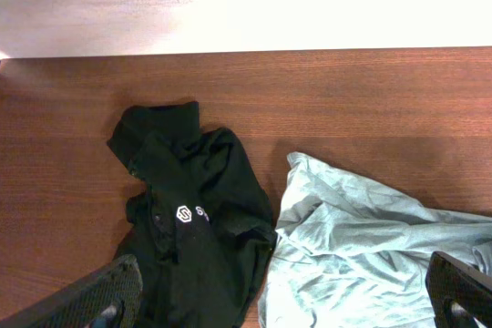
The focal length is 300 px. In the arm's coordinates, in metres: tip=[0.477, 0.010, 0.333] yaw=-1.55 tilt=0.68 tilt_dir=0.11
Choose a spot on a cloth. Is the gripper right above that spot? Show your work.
Cloth: at (199, 240)
Where the gripper would land: (301, 241)
Gap right in the picture: about -0.130 m
Gap up in the picture: about 0.000 m
Picture right, in the arm's axes = (cos(yaw), sin(yaw)) = (cos(-1.55), sin(-1.55)) = (0.021, -1.000)
Picture up, in the arm's axes = (-sin(yaw), cos(yaw)) = (1.000, 0.021)
Move = gap right * picture right + gap up * picture up = -0.130 * (0.021, -1.000) + 0.000 * (1.000, 0.021) = (-0.003, 0.130) m
Target = tip + move = (0.477, 0.010) + (-0.003, 0.130) = (0.474, 0.140) m
Length of the move = sqrt((-0.003)^2 + 0.130^2) = 0.130 m
Lined up (within 0.02 m)? 0.130 >= 0.02, so no
